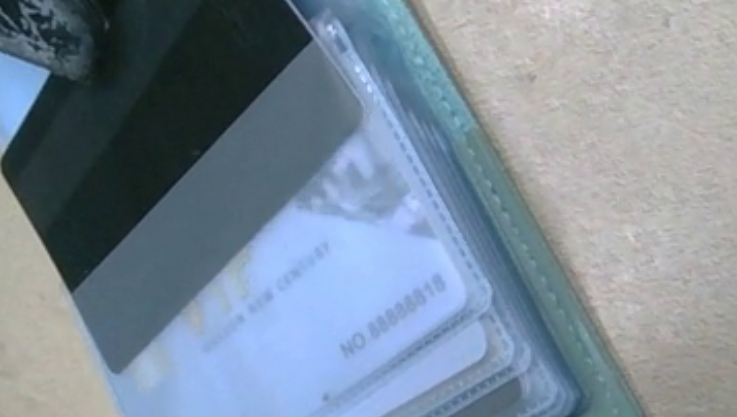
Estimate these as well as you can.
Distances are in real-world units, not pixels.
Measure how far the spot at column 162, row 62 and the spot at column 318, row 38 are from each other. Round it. 0.03m
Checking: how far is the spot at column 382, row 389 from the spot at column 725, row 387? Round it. 0.06m
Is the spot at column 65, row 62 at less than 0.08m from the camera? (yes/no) no
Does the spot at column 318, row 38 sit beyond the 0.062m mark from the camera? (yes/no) yes
